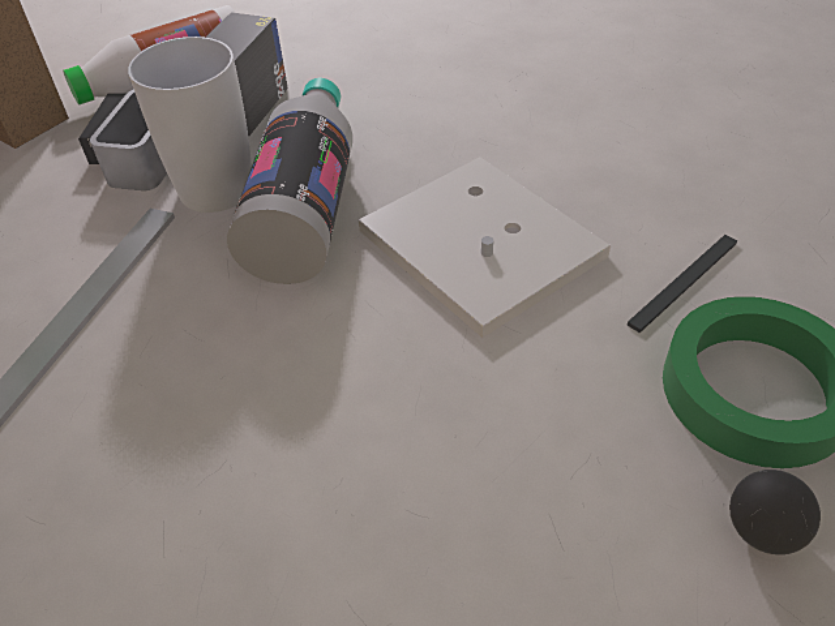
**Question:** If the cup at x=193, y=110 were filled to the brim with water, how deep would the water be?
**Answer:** Approximately 0.10 m

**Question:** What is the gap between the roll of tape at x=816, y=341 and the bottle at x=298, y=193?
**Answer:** Approximately 0.22 m

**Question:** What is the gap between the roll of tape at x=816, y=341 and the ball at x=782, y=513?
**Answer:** Approximately 0.02 m

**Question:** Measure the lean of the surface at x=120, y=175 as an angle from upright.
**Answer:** Approximately 0°

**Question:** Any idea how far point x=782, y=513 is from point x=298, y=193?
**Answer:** Approximately 0.32 m

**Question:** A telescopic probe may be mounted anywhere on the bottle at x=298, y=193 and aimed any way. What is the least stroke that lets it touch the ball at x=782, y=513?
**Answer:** Approximately 0.27 m

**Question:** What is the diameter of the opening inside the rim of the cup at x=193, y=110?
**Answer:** Approximately 0.07 m

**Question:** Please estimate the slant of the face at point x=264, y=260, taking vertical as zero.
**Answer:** Approximately 0°

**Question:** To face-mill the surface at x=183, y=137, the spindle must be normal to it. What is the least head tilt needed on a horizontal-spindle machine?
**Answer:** Approximately 2°

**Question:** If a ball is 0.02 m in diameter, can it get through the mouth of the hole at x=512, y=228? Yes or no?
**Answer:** No

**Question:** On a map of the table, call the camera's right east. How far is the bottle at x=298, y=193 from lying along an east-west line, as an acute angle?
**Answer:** Approximately 86°

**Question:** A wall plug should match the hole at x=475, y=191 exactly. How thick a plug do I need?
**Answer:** Approximately 0.01 m

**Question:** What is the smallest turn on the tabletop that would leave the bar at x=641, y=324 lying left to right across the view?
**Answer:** Approximately 44°

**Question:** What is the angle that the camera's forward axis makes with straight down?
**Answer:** Approximately 43°

